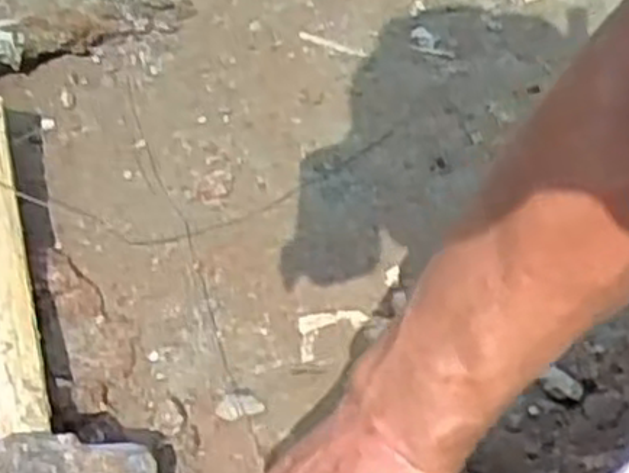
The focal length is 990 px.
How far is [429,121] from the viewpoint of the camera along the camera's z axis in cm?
68.0

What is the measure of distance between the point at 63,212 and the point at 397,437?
30.2 cm

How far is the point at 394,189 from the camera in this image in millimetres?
636

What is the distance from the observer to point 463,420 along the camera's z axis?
37.0 centimetres

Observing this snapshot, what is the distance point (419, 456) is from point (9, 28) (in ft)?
1.41

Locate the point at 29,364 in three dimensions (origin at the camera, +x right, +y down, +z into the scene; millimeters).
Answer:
(-139, 63, 480)

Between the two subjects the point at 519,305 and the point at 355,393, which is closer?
the point at 519,305

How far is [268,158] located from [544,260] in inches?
13.13

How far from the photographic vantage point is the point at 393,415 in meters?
0.38

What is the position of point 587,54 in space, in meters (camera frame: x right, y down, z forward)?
(0.086, -0.057, 0.316)

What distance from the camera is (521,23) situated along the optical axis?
31.33 inches

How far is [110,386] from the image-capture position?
535 mm

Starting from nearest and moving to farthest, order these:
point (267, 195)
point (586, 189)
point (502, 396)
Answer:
point (586, 189) → point (502, 396) → point (267, 195)

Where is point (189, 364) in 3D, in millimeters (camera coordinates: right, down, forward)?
(-69, 70, 543)

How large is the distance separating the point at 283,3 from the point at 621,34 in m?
0.49

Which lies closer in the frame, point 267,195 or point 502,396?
point 502,396

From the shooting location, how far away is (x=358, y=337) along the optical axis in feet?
1.83

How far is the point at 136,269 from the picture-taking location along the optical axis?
57.3cm

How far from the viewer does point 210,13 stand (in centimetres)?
74.4

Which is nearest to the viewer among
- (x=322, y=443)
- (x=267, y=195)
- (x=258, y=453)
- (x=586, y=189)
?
(x=586, y=189)

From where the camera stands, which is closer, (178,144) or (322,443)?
(322,443)

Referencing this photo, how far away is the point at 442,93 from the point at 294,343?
0.799 ft
